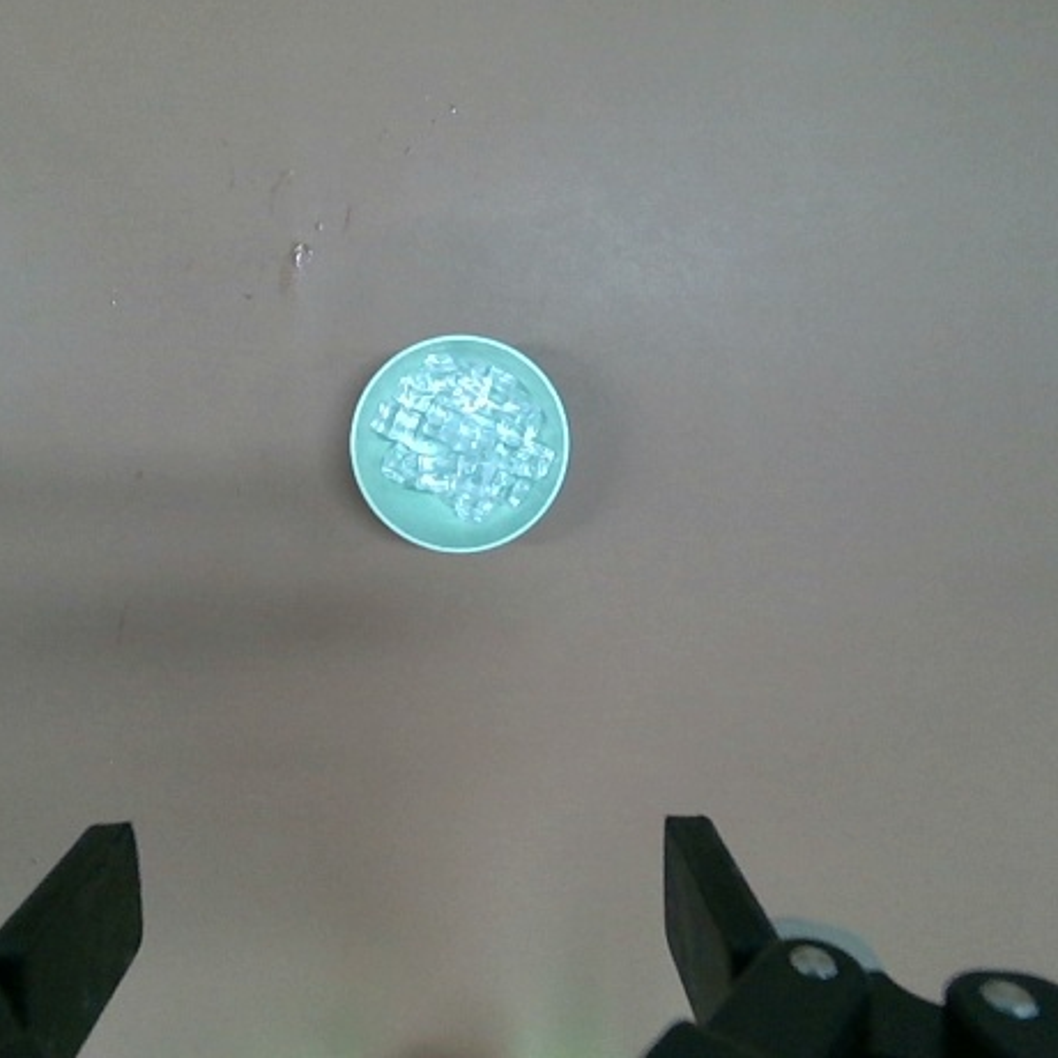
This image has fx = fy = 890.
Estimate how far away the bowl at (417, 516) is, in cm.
56.1
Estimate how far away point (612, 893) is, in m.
0.665
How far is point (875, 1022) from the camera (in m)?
0.098
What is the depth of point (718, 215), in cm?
57.3
